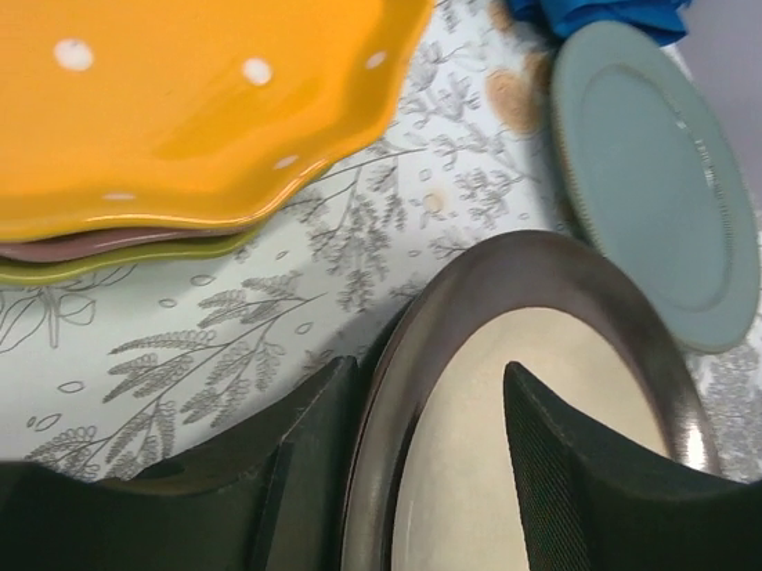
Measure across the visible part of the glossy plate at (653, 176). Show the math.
Physical span ≈ 21.2 cm
Edges: (581, 31), (732, 346)
Span in pixels = √((732 − 581)² + (346 − 31)²) = 349 px
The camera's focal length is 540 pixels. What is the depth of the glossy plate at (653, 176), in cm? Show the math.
Depth = focal length × physical span ÷ span in pixels = 540 × 21.2 ÷ 349 = 32.8 cm
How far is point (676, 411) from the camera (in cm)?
25.3
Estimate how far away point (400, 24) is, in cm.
16.8
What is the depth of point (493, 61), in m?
0.293
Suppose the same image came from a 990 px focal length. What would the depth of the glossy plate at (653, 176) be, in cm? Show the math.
Depth = focal length × physical span ÷ span in pixels = 990 × 21.2 ÷ 349 = 60.1 cm
